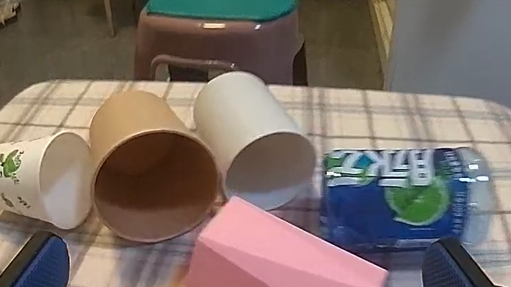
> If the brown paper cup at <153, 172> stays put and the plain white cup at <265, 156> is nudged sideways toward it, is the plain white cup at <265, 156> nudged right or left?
left
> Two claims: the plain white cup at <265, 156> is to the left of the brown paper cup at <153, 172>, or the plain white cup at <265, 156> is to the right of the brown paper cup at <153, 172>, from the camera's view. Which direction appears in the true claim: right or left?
right
